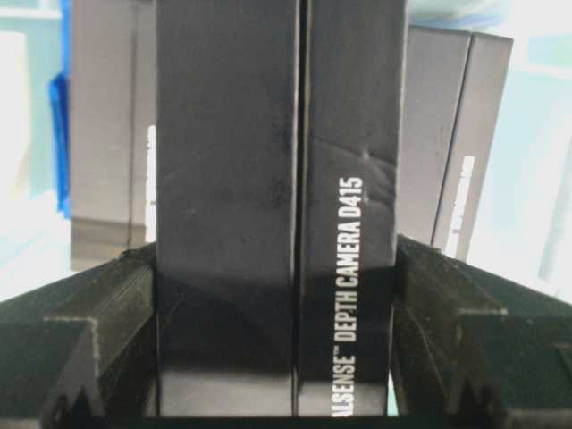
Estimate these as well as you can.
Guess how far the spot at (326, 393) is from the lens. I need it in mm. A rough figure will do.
approx. 138mm

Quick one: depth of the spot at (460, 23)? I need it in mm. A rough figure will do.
approx. 323mm

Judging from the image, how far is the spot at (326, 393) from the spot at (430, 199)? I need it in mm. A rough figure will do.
approx. 183mm

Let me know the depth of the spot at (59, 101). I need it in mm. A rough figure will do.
approx. 338mm

